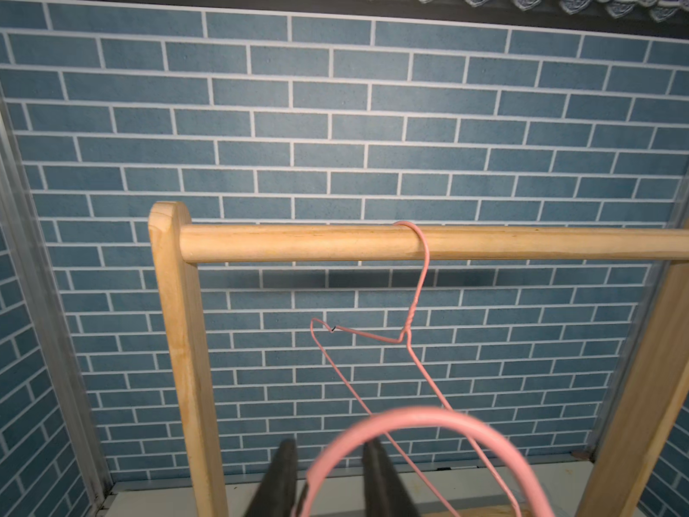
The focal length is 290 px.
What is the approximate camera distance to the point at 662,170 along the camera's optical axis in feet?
1.920

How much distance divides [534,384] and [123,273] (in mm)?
892

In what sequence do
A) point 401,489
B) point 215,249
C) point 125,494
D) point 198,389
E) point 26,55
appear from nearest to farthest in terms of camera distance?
point 401,489 < point 215,249 < point 198,389 < point 26,55 < point 125,494

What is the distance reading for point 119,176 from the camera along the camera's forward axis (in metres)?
0.457

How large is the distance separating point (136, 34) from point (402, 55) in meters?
0.392

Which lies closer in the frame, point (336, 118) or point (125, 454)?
point (336, 118)

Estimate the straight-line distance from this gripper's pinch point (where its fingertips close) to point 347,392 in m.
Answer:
0.571

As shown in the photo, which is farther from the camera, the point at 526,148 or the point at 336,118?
the point at 526,148

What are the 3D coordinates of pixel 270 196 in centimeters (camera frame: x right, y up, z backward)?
(-12.9, 9.8, -49.6)

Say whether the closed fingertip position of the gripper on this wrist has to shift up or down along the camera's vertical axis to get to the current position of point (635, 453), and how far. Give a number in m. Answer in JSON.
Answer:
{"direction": "down", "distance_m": 0.165}

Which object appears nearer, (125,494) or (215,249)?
(215,249)

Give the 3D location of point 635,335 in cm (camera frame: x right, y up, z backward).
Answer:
(63.7, -15.9, -66.2)

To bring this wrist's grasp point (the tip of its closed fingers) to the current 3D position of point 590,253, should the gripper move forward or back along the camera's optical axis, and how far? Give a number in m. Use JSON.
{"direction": "forward", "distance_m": 0.188}

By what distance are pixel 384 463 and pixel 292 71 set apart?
50.5 centimetres

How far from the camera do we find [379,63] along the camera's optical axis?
1.546 ft

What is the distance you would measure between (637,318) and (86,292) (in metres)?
1.116

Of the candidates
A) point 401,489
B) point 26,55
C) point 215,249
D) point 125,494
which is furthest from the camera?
point 125,494

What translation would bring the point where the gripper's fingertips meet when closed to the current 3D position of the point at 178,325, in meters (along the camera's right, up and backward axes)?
(-0.126, 0.007, -0.127)

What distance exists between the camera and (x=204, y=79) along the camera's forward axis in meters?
0.443

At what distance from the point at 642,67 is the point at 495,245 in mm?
536

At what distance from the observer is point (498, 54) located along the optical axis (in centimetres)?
49.3

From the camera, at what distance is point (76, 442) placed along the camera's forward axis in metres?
0.523

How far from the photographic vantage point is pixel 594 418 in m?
0.736

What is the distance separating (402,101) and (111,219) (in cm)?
51.5

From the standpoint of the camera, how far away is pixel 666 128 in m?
0.564

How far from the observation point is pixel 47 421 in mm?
476

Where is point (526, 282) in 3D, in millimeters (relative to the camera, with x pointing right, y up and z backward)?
(368, -49, -609)
